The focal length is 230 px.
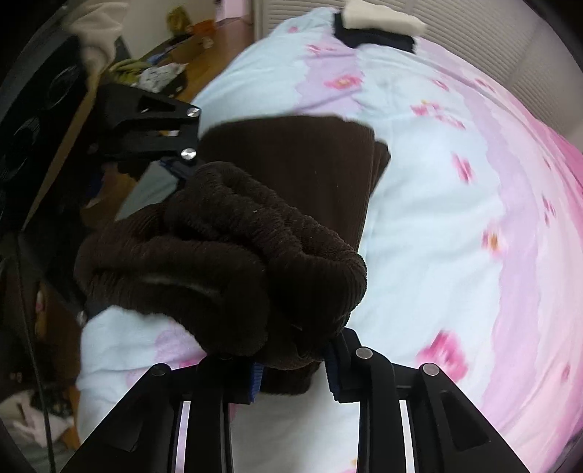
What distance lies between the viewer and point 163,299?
0.082m

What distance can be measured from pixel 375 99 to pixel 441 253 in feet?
0.937

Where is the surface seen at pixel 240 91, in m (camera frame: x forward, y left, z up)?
(0.332, 0.089, 0.256)

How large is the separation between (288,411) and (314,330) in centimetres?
13.6

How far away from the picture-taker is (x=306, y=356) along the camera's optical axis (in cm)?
9.5

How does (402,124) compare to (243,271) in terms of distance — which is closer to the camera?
(243,271)

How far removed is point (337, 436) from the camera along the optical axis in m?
0.146

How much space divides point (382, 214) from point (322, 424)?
220mm

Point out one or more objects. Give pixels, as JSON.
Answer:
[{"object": "pants", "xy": [299, 174]}, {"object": "wooden floor", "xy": [206, 55]}]

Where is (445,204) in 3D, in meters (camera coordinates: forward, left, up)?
(0.227, -0.187, 0.041)

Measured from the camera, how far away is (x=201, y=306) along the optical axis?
0.083 metres

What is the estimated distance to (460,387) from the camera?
0.497 feet

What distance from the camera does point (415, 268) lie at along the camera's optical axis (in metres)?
0.206

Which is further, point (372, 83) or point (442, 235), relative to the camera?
point (372, 83)

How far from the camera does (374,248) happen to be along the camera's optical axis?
21.4 centimetres

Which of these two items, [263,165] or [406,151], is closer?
[263,165]

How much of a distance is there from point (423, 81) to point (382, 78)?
116 millimetres

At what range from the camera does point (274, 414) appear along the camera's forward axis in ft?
0.515
